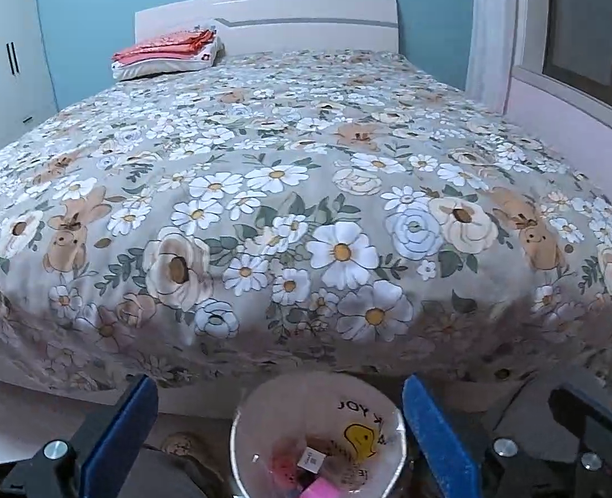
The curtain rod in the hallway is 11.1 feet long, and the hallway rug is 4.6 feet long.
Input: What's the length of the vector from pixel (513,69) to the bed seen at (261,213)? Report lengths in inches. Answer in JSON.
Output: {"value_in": 82.9}
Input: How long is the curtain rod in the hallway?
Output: 11.1 feet
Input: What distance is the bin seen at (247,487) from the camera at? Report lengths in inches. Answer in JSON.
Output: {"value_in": 14.1}
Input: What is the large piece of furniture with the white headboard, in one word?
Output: bed
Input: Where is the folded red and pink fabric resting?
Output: It is on top of a pillow near the head of the bed.
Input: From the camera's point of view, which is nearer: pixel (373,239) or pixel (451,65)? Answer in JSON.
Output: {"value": "pixel (373,239)"}
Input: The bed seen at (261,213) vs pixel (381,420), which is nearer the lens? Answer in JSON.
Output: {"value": "bed seen at (261,213)"}
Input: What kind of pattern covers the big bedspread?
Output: flowers, leaves and brown bunnies
